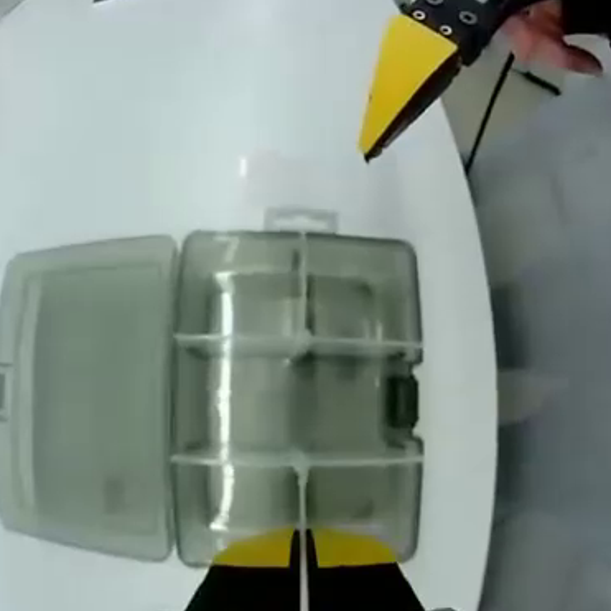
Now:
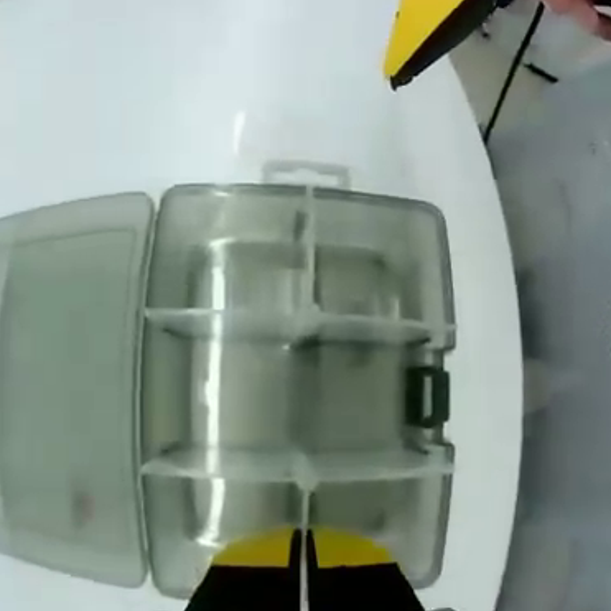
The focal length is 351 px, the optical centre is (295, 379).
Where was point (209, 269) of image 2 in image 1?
[220, 297]
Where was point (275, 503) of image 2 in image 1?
[278, 491]
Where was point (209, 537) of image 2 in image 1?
[221, 522]
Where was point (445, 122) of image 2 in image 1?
[427, 156]
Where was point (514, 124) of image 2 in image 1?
[498, 149]
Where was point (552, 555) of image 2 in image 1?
[534, 548]
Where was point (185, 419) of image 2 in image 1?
[203, 422]
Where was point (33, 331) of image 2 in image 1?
[71, 349]
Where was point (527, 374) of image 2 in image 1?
[503, 382]
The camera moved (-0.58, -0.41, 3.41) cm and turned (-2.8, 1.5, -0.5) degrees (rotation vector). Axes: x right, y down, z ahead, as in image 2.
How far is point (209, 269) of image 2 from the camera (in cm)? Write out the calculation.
Same point in image 1: (220, 297)
Lens distortion: too large to triangulate
Estimated depth: about 16.2 cm
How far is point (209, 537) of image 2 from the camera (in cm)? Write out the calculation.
Same point in image 1: (221, 522)
Lens distortion: too large to triangulate
Estimated depth: about 15.7 cm
